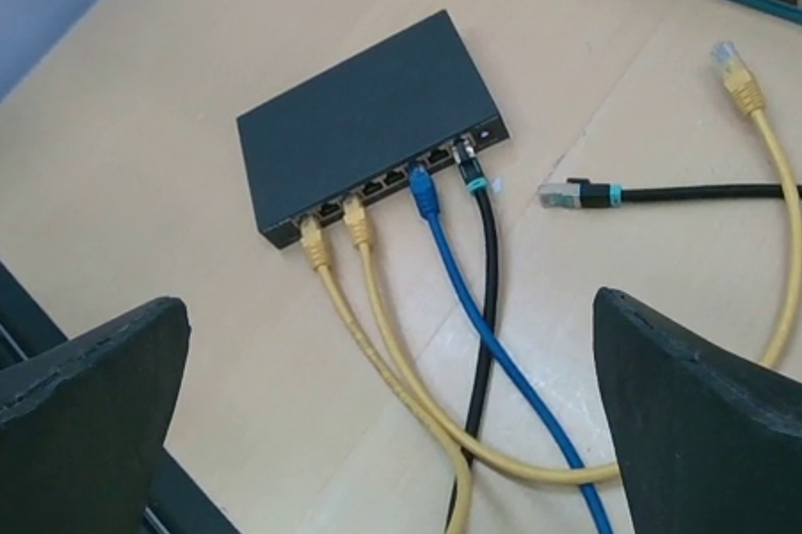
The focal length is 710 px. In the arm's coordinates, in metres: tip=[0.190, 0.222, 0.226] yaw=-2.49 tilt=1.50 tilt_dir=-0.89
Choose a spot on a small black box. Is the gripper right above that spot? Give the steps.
Small black box: at (344, 134)
Where the gripper would land: (571, 516)
Gap right in the image ≈ -0.102 m
Gap up in the image ≈ 0.220 m
Image right, in the arm's axes = (cos(yaw), sin(yaw)) = (cos(-2.49), sin(-2.49)) = (-0.795, -0.606)
Image up, in the arm's axes = (-sin(yaw), cos(yaw)) = (0.606, -0.795)
Move = gap right × image right + gap up × image up = -0.102 × (-0.795, -0.606) + 0.220 × (0.606, -0.795) = (0.214, -0.113) m
Goal = tip + move = (0.190, 0.222) + (0.214, -0.113) = (0.404, 0.109) m
Distance to move = √(0.214² + (-0.113)²) = 0.242 m
Lined up (within 0.02 m)? 0.242 ≥ 0.02, so no
